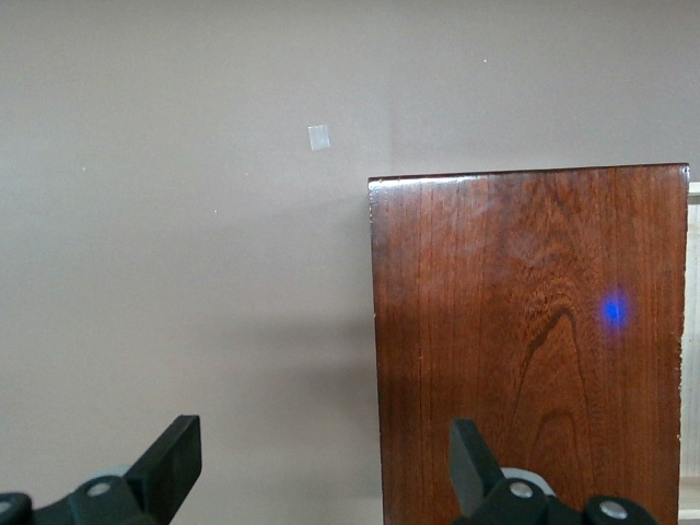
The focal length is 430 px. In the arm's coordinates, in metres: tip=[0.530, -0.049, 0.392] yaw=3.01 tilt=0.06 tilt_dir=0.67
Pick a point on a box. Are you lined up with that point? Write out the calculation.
Box: at (525, 328)
Where the gripper would land: (358, 275)
Gap right in the picture ≈ 0.143 m
Gap up in the picture ≈ -0.014 m
Picture right, in the arm's axes = (cos(yaw), sin(yaw)) = (cos(3.01), sin(3.01)) = (-0.991, 0.131)
Picture up, in the arm's axes = (-sin(yaw), cos(yaw)) = (-0.131, -0.991)
Move = gap right · picture right + gap up · picture up = 0.143 · (-0.991, 0.131) + (-0.014) · (-0.131, -0.991) = (-0.140, 0.033) m
Target = tip + move = (0.530, -0.049) + (-0.140, 0.033) = (0.390, -0.016) m
Length of the move = √((-0.140)² + 0.033²) = 0.144 m
Lined up (within 0.02 m)? 0.144 ≥ 0.02, so no
